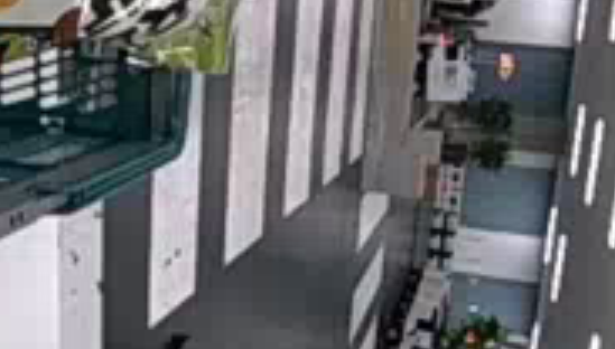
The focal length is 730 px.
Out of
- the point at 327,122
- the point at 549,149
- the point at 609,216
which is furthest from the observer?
the point at 549,149

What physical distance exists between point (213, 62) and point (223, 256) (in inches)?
115.09

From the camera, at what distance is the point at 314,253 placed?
5.099m

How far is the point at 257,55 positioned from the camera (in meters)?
3.387

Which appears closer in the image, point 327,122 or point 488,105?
point 327,122

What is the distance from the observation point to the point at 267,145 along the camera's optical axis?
3.718m

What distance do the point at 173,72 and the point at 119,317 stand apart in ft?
6.810

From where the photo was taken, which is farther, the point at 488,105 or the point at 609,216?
the point at 488,105

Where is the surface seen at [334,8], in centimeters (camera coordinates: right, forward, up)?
(17.7, 476.8, 108.8)

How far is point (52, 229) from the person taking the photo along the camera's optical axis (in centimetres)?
59.3

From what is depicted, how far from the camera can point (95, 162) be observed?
37.5 centimetres

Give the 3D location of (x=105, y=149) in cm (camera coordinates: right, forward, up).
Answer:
(-11.3, 41.2, 1.4)

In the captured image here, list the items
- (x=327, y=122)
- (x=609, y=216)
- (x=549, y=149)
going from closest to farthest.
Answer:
(x=327, y=122)
(x=609, y=216)
(x=549, y=149)

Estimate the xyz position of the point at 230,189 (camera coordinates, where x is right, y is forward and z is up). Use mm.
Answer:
(-344, 3272, -68)

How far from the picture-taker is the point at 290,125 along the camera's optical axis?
409.5cm

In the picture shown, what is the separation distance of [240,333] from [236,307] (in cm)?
21.4

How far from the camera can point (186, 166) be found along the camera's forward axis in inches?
108.77

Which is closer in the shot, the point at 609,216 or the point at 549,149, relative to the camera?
the point at 609,216

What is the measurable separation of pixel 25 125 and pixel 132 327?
2.123 metres

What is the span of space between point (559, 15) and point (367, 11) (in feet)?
30.079

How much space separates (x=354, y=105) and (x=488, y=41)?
29.998ft

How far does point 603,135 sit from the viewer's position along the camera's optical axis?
998.8 cm

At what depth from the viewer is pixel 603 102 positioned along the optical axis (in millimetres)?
10384
